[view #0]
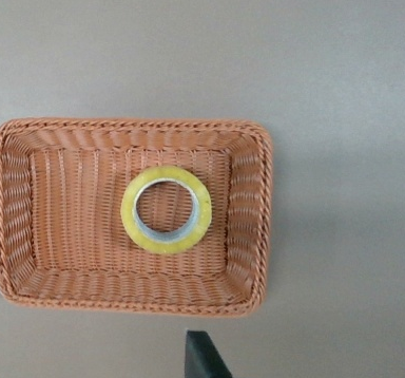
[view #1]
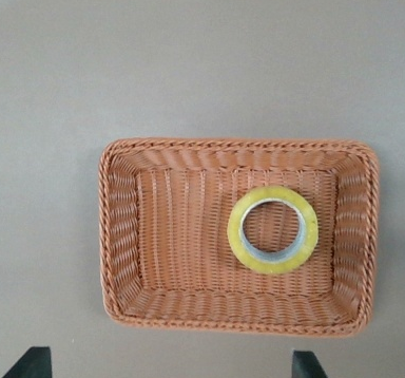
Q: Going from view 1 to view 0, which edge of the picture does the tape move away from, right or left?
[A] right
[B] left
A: [A]
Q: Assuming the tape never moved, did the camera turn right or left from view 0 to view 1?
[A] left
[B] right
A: [A]
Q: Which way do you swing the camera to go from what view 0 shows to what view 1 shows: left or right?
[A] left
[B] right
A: [A]
